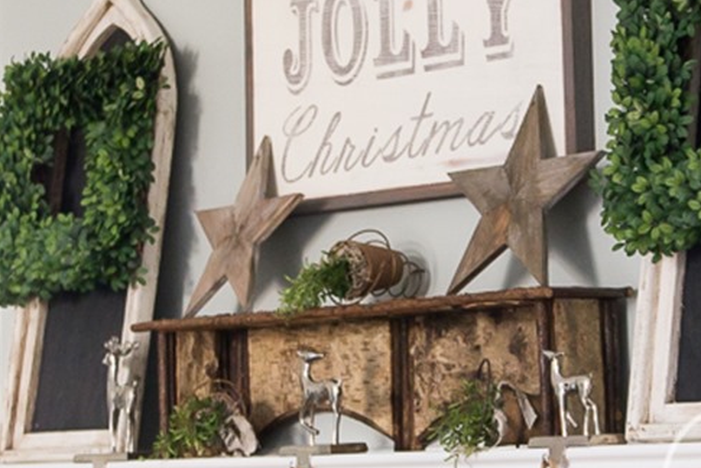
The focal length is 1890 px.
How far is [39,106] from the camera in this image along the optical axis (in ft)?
9.16

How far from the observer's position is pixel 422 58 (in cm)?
246

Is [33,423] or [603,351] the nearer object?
[603,351]

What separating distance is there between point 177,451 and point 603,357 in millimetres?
618

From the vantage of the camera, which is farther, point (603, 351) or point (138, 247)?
point (138, 247)

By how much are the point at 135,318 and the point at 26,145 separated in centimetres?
32

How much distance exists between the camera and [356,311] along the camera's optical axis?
237cm

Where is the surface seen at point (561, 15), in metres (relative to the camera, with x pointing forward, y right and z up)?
(2.31, 0.26, 0.27)

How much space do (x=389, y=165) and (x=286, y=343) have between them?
0.88 feet

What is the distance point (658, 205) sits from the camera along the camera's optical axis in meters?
2.08

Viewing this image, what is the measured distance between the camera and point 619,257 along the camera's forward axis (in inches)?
88.8

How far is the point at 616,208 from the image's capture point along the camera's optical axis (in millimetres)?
2117

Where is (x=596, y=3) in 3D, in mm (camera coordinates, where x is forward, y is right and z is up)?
(2317, 304, 285)

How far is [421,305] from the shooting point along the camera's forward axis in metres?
2.30

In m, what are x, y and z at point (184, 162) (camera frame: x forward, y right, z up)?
(2.76, -0.24, 0.10)

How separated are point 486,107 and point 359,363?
362 mm

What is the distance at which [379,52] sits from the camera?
2514 mm

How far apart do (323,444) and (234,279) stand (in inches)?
10.1

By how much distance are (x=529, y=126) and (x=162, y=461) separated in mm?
666

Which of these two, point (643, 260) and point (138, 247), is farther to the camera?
point (138, 247)

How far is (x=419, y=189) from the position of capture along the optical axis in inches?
96.2
